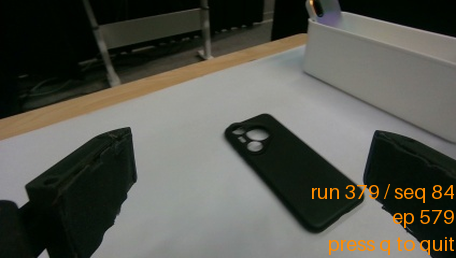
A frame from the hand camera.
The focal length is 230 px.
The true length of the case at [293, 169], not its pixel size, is 158 mm.
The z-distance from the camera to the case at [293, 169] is 255 mm.
